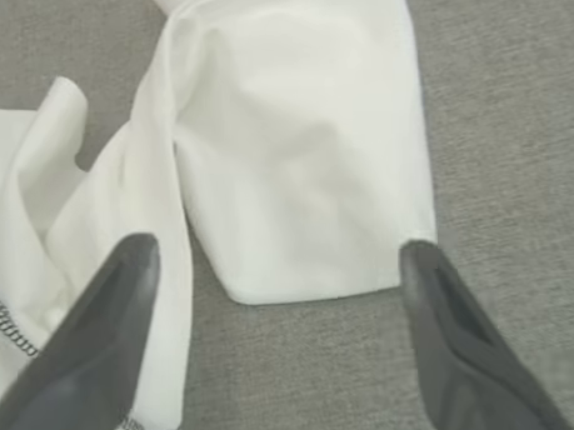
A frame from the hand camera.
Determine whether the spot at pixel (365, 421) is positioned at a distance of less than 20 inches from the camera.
yes
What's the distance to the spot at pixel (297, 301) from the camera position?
7.3 inches
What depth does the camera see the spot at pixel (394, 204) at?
7.1 inches
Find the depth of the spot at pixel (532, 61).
7.9 inches
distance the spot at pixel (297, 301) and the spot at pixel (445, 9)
4.6 inches
